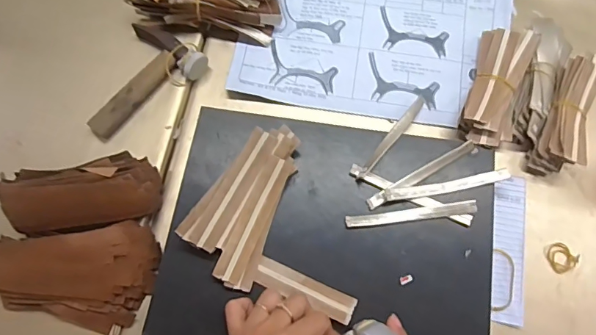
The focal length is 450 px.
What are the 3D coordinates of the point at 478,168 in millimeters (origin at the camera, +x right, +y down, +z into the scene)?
(176, 1, 437)

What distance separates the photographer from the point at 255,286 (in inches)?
15.74

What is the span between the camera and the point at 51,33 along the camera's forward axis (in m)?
0.534

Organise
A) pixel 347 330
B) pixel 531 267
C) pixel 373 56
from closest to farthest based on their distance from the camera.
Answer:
pixel 347 330
pixel 531 267
pixel 373 56

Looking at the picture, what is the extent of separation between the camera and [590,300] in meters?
0.420

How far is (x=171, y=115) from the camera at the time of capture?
1.580 feet

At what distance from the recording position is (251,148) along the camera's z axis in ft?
1.374

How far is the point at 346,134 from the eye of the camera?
1.467 ft

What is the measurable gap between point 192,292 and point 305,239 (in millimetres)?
113

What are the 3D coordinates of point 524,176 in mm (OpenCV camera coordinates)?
(232, 9, 458)

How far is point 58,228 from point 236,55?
9.96 inches

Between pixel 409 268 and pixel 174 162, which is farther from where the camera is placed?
pixel 174 162

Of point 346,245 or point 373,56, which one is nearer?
point 346,245

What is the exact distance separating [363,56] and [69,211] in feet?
1.112

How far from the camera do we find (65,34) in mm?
533

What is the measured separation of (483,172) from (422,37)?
173mm

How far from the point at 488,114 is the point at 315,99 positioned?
177mm

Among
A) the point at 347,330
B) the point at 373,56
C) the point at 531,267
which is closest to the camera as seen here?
the point at 347,330

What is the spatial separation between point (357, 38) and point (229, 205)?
0.243 m

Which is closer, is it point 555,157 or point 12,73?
point 555,157

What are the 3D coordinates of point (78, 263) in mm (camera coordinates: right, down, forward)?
(-189, 83, 385)

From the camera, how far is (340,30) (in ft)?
1.678

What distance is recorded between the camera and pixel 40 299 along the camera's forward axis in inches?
15.60
